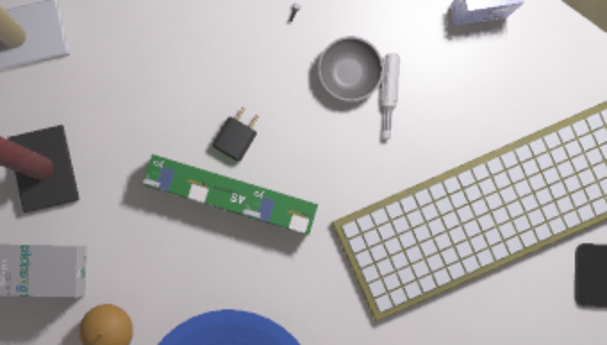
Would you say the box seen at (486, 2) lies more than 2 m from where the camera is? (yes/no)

no

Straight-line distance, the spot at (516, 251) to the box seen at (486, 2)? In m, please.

0.30 m

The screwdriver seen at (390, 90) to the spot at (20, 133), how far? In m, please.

0.45 m

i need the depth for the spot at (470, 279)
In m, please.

1.39 m

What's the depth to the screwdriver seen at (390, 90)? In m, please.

1.39 m

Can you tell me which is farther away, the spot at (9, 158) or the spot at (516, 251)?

the spot at (516, 251)

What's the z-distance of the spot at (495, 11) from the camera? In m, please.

1.37 m

